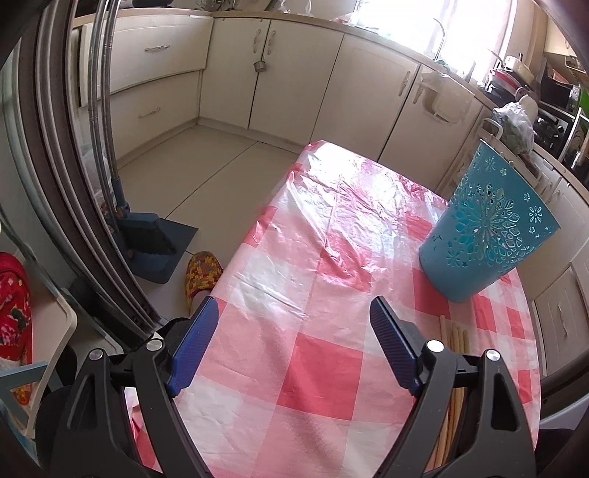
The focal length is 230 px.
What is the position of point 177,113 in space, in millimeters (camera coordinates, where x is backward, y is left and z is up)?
(-1026, 656, 714)

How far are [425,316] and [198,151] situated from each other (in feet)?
3.956

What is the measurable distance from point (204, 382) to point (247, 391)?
0.028 meters

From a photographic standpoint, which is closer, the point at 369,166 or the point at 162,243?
the point at 369,166

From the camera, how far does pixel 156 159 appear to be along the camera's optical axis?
95.6 centimetres

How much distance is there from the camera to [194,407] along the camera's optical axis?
100 mm

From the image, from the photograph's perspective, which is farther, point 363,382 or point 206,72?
point 206,72

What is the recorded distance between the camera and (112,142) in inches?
12.04

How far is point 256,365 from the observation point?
132mm

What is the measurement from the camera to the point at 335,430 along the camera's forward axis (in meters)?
0.109

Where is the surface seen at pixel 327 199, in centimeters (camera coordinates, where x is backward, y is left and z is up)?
(-27.2, -4.2, 4.7)

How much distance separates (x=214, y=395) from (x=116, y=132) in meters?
1.087

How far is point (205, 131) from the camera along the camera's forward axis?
1.217 m

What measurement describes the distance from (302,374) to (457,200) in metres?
0.222

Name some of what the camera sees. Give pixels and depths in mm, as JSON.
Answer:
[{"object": "red-and-white checked tablecloth", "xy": [331, 302], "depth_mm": 181}, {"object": "knitted slipper", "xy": [201, 272], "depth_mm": 546}, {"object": "teal perforated holder", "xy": [486, 232], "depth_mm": 153}]

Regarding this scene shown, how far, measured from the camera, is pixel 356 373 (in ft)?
0.468

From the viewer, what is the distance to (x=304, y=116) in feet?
3.474
